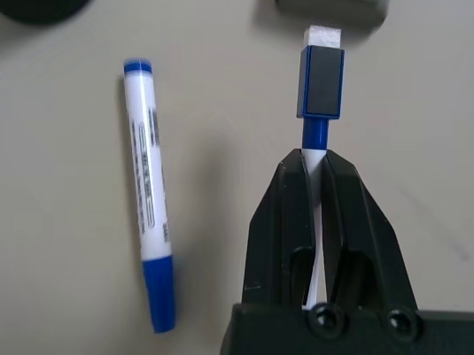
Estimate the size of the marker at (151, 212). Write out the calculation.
True size: about 13.4 cm
Edges: (137, 60), (163, 332)
Size in the image = sqrt((163 - 137)^2 + (332 - 60)^2) = 273 px
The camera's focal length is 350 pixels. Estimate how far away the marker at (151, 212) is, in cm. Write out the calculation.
Depth = focal length * true size / size in the image = 350 * 13.4 / 273 = 17.2 cm
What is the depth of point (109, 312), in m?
0.174
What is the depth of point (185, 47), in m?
0.193
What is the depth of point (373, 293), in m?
0.076
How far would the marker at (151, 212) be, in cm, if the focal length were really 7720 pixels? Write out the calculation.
Depth = focal length * true size / size in the image = 7720 * 13.4 / 273 = 378.9 cm
